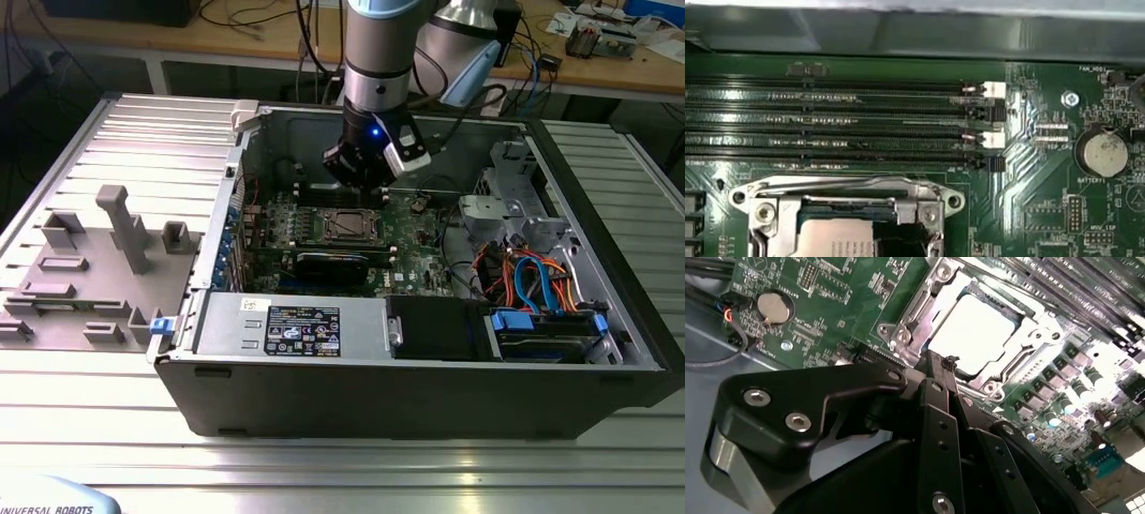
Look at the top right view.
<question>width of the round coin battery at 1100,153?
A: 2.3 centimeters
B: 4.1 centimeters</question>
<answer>A</answer>
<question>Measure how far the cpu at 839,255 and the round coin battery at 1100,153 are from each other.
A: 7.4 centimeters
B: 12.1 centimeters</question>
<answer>B</answer>
